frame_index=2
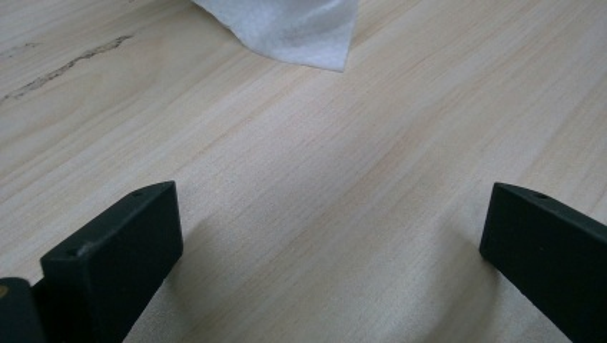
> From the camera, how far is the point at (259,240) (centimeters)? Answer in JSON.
{"value_cm": 10}
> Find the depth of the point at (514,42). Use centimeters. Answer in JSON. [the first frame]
{"value_cm": 14}
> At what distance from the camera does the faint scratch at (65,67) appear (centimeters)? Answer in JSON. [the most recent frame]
{"value_cm": 13}
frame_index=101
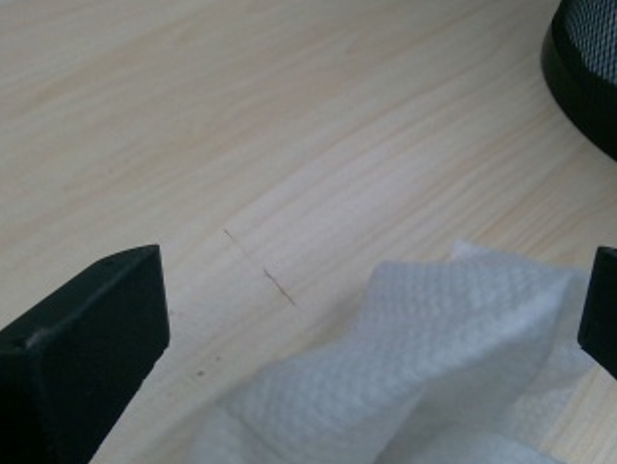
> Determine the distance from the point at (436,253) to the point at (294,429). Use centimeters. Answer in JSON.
{"value_cm": 10}
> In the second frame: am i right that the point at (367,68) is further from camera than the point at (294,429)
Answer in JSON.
{"value": true}
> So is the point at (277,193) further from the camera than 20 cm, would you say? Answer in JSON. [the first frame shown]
{"value": false}
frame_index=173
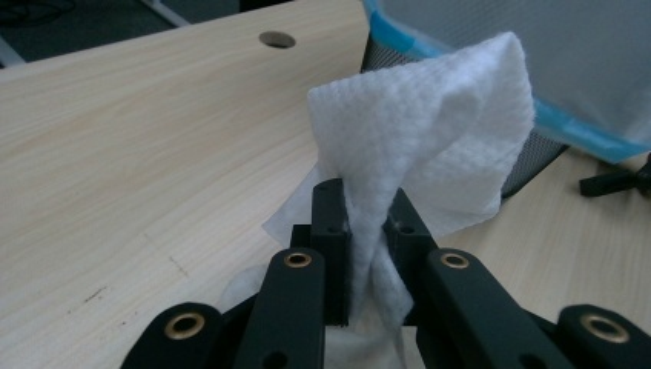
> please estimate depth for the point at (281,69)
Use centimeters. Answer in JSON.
{"value_cm": 40}
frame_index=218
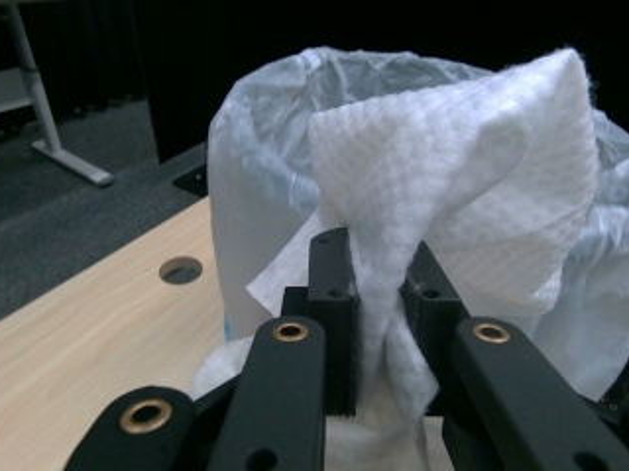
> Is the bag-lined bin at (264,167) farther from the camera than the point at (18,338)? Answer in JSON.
{"value": false}
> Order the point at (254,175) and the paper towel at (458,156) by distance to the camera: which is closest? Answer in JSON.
{"value": "paper towel at (458,156)"}
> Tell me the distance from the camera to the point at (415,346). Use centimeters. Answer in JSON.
{"value_cm": 8}
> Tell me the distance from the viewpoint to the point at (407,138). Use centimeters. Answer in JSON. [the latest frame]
{"value_cm": 9}
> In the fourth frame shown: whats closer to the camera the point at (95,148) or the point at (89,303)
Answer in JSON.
{"value": "point at (89,303)"}
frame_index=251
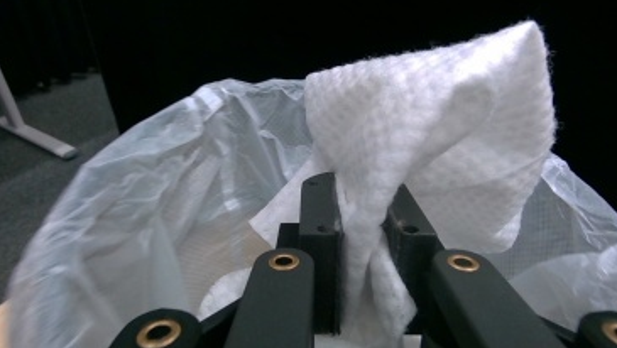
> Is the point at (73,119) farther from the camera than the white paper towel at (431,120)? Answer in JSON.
{"value": true}
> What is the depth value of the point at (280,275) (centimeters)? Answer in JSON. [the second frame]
{"value_cm": 17}
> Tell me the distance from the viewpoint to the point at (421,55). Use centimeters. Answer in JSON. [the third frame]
{"value_cm": 19}
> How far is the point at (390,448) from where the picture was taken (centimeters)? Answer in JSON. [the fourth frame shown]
{"value_cm": 8}
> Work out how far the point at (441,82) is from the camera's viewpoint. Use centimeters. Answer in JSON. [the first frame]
{"value_cm": 13}
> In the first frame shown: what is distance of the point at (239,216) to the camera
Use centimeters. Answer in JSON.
{"value_cm": 10}
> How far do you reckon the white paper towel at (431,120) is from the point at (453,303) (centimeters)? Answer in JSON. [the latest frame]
{"value_cm": 4}
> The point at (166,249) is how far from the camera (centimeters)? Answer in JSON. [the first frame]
{"value_cm": 8}
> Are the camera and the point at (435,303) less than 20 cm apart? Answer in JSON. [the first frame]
{"value": true}
